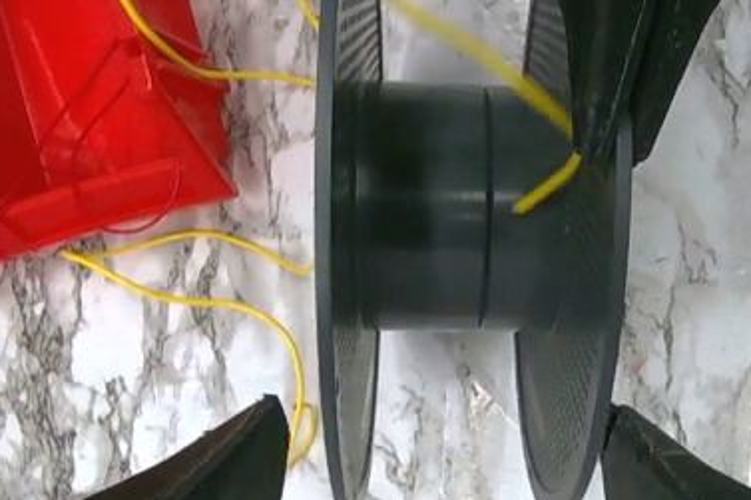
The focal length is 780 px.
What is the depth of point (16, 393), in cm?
41.3
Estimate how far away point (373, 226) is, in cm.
21.7
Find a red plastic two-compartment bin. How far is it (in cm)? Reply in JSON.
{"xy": [24, 124], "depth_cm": 38.3}
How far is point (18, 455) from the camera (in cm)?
41.7
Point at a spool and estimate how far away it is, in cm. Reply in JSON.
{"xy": [423, 164], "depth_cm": 21.7}
